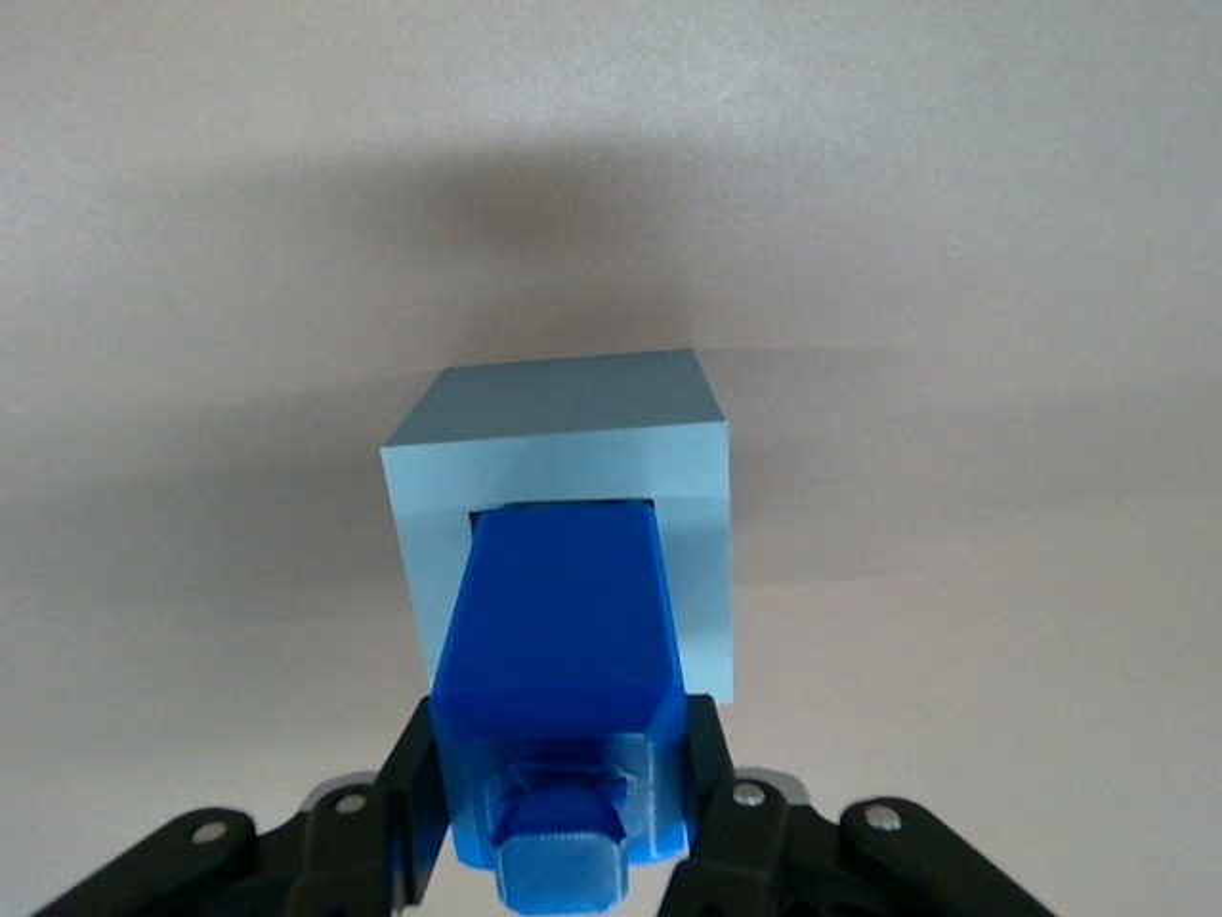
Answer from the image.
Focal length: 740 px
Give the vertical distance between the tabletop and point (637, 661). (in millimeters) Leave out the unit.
142

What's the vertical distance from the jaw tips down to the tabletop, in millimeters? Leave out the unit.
131

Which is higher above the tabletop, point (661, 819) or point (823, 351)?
point (661, 819)

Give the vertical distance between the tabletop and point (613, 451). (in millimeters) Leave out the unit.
78

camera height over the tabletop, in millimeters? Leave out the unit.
256

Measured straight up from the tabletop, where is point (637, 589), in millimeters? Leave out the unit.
119

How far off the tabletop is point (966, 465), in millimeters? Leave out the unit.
0

